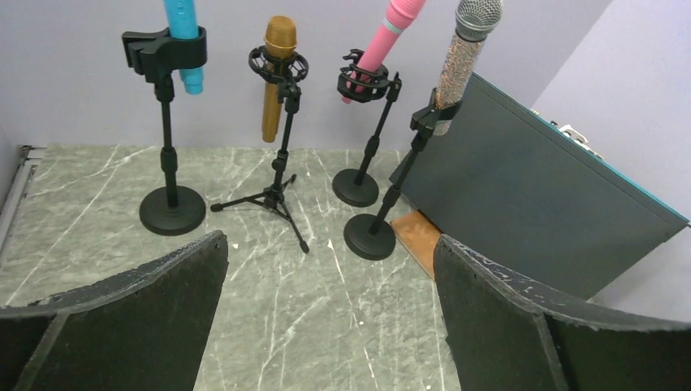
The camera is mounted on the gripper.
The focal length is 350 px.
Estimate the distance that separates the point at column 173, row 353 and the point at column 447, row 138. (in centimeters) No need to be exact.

71

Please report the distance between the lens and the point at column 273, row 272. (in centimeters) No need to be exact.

61

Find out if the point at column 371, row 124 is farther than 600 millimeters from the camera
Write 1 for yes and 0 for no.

1

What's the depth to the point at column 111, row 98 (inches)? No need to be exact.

26

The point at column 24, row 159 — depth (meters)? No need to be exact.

0.64

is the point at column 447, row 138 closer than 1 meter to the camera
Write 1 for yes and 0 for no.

1

